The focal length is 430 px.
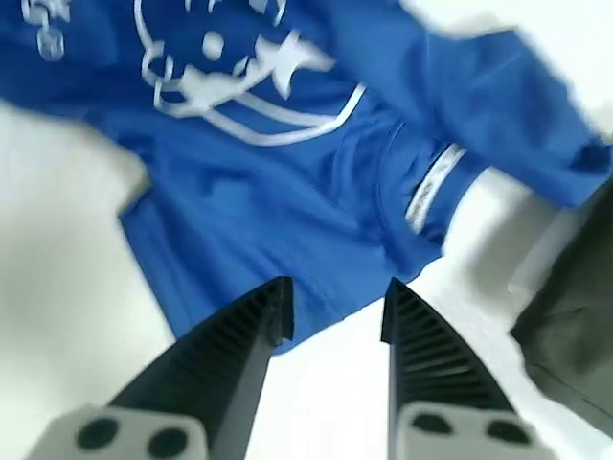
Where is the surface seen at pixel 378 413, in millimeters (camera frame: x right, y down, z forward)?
(38, 113, 266)

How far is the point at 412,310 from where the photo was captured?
11.7 cm

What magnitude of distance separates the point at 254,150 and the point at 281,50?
0.057 metres

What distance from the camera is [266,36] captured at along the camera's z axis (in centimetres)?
23.6

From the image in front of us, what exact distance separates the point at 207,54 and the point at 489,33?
0.155m

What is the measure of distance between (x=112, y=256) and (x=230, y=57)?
0.126 m

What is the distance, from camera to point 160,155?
236 millimetres

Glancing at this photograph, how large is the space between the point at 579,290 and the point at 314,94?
0.172 meters

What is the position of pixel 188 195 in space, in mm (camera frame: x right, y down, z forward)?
(-71, -19, 239)

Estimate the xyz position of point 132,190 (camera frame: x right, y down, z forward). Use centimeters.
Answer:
(-10.1, -2.2, 23.6)

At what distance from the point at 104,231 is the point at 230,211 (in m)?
0.068

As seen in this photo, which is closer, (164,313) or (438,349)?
(438,349)

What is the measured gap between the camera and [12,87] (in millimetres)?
223

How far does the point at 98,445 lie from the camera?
0.225 feet

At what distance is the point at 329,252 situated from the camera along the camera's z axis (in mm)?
253

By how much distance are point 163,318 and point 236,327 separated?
0.500ft

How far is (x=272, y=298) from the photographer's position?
0.413ft

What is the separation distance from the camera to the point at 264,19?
0.234m

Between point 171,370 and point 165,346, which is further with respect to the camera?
point 165,346

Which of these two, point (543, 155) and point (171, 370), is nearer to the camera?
point (171, 370)

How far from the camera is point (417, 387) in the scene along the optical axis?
8.7 cm
